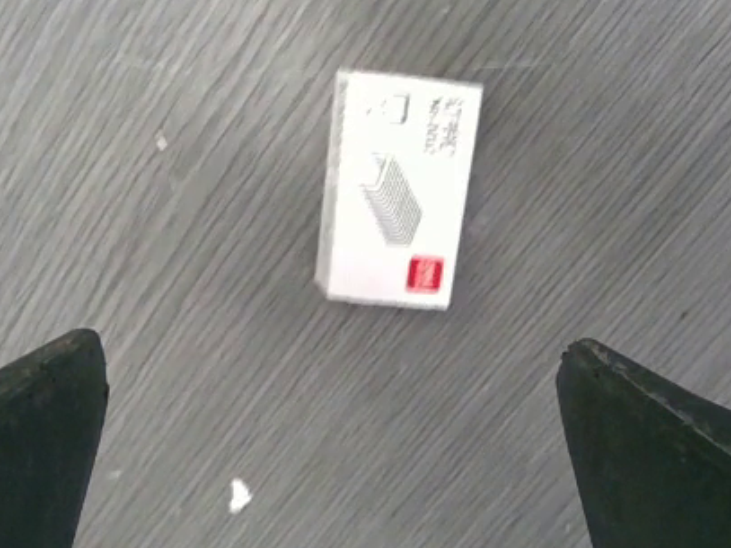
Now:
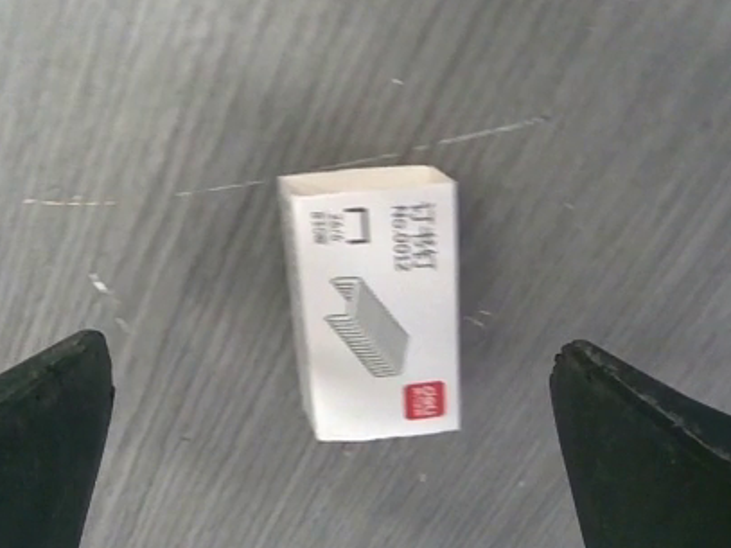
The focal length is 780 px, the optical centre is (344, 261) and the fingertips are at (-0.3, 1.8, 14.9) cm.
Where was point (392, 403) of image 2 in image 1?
[397, 272]
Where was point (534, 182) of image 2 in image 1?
[541, 112]
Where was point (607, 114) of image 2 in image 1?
[607, 65]
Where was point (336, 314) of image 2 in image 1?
[367, 183]
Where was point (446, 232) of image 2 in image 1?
[468, 129]
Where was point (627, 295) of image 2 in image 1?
[602, 223]
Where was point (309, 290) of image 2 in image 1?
[348, 158]
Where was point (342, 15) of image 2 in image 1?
out of view
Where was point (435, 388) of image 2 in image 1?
[435, 265]
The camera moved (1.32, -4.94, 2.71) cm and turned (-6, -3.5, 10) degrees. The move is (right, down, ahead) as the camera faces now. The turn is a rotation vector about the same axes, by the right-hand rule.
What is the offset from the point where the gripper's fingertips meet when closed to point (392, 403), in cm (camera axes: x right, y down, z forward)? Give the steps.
In image 1: (397, 272)
Lens distortion: small
With the camera's turn undone = (397, 272) rotated by (6, 3.5, -10) degrees = (439, 177)
Disparity in y = 177 - 403 = -226 px
Pixels from centre = 177 - 261 = -84 px
Depth = (focal length · move down - pixels from centre · move ahead) / disparity = (780 · (-4.94) - (-84) · 2.71) / (-226) = (-3853.2 - (-227.64)) / (-226) = -3625.56 / (-226) = 16.0 cm
Right of the camera = (x - centre x) · depth / focal length = (392 - 344) · 16.0 / 780 = 1.0 cm
Down from the camera = (y - centre y) · depth / focal length = (403 - 261) · 16.0 / 780 = 2.9 cm
From the fingertips = (right, down, depth) - fingertips = (1.0, 2.9, 16.0) - (-0.3, 1.8, 14.9) = (1.3, 1.1, 1.1) cm
Between the fingers? maybe
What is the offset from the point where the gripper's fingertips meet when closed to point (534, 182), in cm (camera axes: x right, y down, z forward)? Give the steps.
In image 1: (541, 112)
Lens distortion: small
With the camera's turn undone = (541, 112) rotated by (6, 3.5, -10) degrees = (561, -16)
Disparity in y = -16 - 182 = -198 px
Pixels from centre = -16 - 261 = -277 px
Depth = (focal length · move down - pixels from centre · move ahead) / disparity = (780 · (-4.94) - (-277) · 2.71) / (-198) = (-3853.2 - (-750.67)) / (-198) = -3102.53 / (-198) = 15.7 cm
Right of the camera = (x - centre x) · depth / focal length = (534 - 344) · 15.7 / 780 = 3.8 cm
Down from the camera = (y - centre y) · depth / focal length = (182 - 261) · 15.7 / 780 = -1.6 cm
From the fingertips = (right, down, depth) - fingertips = (3.8, -1.6, 15.7) - (-0.3, 1.8, 14.9) = (4.1, -3.4, 0.8) cm
Between the fingers? no
